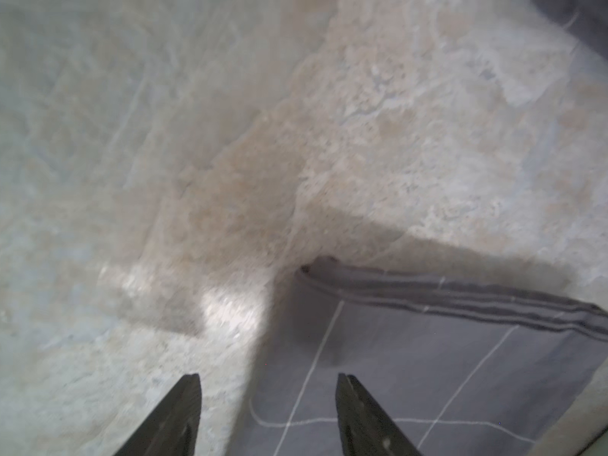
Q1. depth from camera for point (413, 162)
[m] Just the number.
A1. 0.104

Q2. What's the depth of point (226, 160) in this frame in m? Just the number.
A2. 0.084

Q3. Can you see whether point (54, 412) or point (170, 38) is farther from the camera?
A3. point (54, 412)

